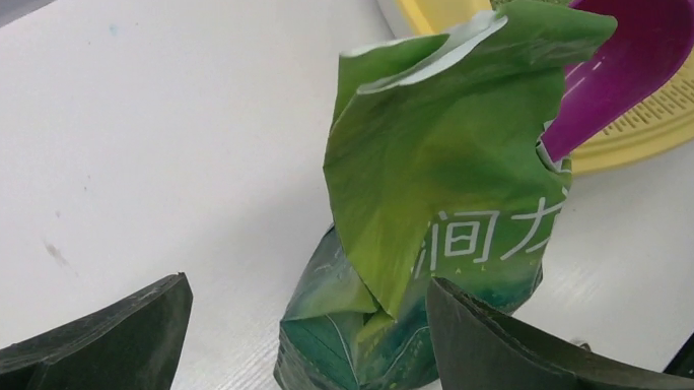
If a tool sits on the left side of the magenta scoop at pixel column 660, row 11 in the camera's view and pushes it sideways, will the magenta scoop at pixel column 660, row 11 move away from the gripper?
Yes.
Which way should I slide the crop box to centre the magenta scoop at pixel column 660, row 11, left or right?
Right.
